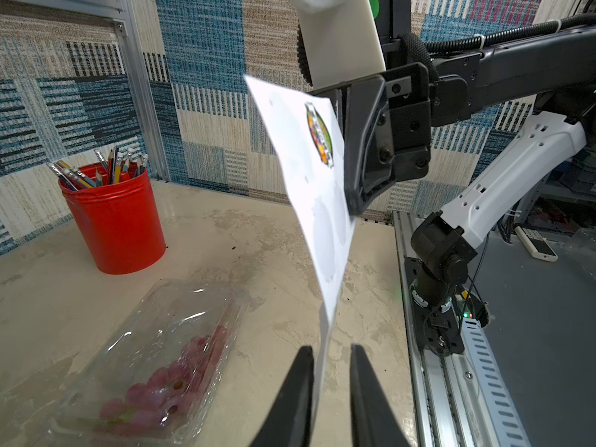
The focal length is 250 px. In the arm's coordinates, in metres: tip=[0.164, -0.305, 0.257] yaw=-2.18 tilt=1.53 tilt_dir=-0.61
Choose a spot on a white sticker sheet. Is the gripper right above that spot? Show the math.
White sticker sheet: pixel (297, 115)
Going straight down, the gripper lands at: (334, 358)
Error right in the picture: about -0.017 m
Error up in the picture: about 0.023 m
Picture right, in the arm's axes = (cos(yaw), sin(yaw)) = (cos(-2.18), sin(-2.18)) = (-0.572, -0.820)
Picture up, in the arm's axes = (-sin(yaw), cos(yaw)) = (0.820, -0.572)
Move = error right * picture right + error up * picture up = -0.017 * (-0.572, -0.820) + 0.023 * (0.820, -0.572) = (0.029, 0.001) m
New position = tip + move = (0.164, -0.305) + (0.029, 0.001) = (0.193, -0.304) m
Distance to move = sqrt(0.029^2 + 0.001^2) = 0.029 m
Lined up (within 0.02 m)? 0.029 >= 0.02, so no
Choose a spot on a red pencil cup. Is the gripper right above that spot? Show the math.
Red pencil cup: pixel (113, 211)
Going straight down, the gripper lands at: (334, 358)
Error right in the picture: about -0.330 m
Error up in the picture: about 0.277 m
Picture right, in the arm's axes = (cos(yaw), sin(yaw)) = (cos(-2.18), sin(-2.18)) = (-0.572, -0.820)
Picture up, in the arm's axes = (-sin(yaw), cos(yaw)) = (0.820, -0.572)
Move = error right * picture right + error up * picture up = -0.330 * (-0.572, -0.820) + 0.277 * (0.820, -0.572) = (0.416, 0.112) m
New position = tip + move = (0.164, -0.305) + (0.416, 0.112) = (0.580, -0.193) m
Distance to move = sqrt(0.416^2 + 0.112^2) = 0.431 m
Lined up (within 0.02 m)? 0.431 >= 0.02, so no
